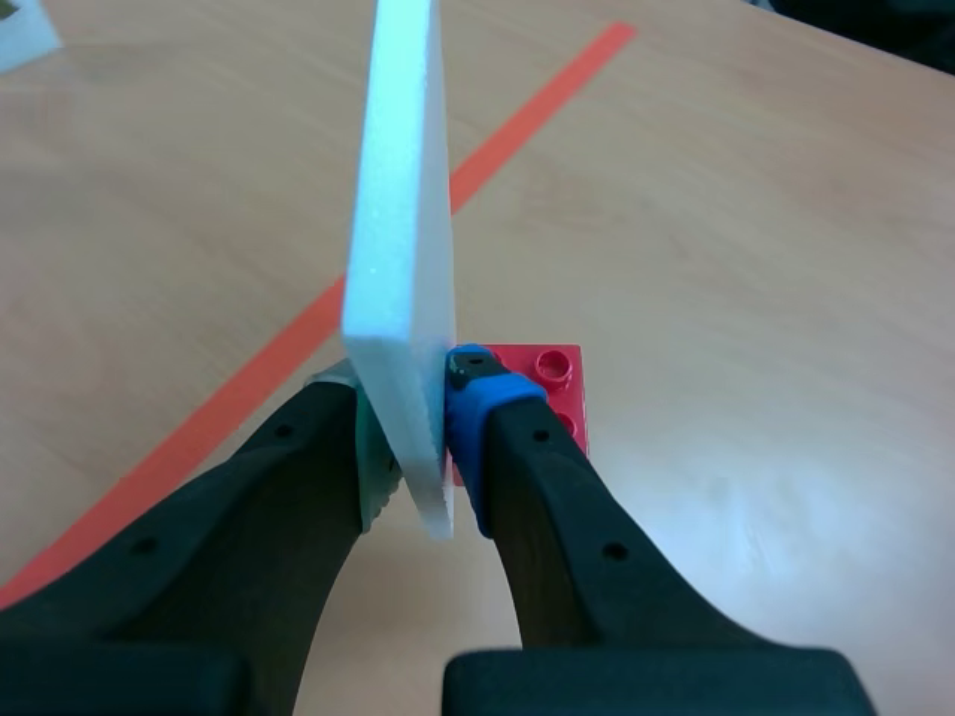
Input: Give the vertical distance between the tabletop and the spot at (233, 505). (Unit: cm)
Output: 16.3
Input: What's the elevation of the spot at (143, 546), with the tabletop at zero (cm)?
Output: 16.8
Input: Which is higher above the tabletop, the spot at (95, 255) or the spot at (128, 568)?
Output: spot at (128, 568)
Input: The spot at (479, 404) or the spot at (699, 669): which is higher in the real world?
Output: spot at (699, 669)
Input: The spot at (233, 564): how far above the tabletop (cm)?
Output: 16.0
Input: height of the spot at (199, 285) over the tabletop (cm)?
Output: 0.0
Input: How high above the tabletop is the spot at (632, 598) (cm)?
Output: 17.4
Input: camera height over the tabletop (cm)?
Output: 23.5
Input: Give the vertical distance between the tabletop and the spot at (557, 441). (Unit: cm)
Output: 15.4
